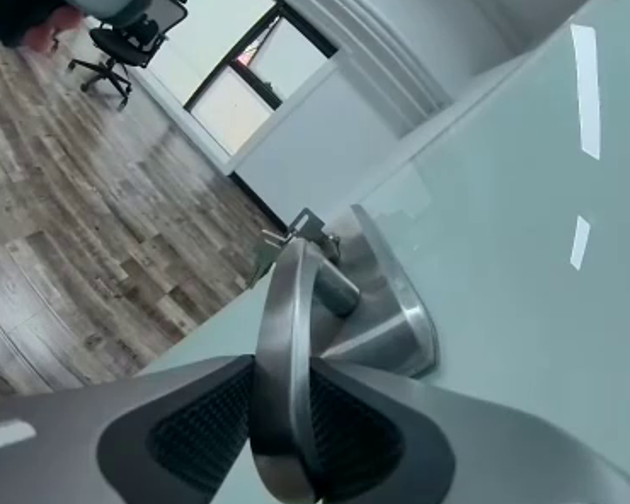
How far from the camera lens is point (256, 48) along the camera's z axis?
2.06 meters

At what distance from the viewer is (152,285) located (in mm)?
1100

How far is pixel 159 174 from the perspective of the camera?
1586 mm

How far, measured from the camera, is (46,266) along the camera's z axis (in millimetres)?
700

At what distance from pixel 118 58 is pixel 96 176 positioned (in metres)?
1.14

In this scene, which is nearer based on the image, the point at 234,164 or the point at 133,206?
the point at 133,206

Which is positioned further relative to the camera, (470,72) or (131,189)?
(470,72)

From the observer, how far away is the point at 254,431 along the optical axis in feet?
0.28

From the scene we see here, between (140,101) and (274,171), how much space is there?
152.1 cm

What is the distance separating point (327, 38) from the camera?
1933 millimetres

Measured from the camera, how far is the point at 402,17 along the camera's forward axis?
1602mm

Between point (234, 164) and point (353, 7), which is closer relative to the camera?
point (353, 7)

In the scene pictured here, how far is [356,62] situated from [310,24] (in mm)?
625

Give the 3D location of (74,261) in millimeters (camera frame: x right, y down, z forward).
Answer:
(-1014, 59, 814)

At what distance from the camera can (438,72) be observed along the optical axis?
173.6 centimetres

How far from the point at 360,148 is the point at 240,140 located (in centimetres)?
119.3

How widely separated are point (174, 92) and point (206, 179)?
119.5 cm

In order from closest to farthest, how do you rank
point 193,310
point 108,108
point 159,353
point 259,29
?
1. point 159,353
2. point 193,310
3. point 108,108
4. point 259,29

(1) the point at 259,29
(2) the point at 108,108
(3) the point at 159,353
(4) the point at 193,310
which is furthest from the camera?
(1) the point at 259,29

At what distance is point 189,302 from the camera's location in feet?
4.06

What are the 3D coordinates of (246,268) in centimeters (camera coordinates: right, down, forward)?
(-49.5, 12.1, 180.2)

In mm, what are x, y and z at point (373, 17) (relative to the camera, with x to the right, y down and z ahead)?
(539, -1882, 1613)

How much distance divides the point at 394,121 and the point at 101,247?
2344 mm
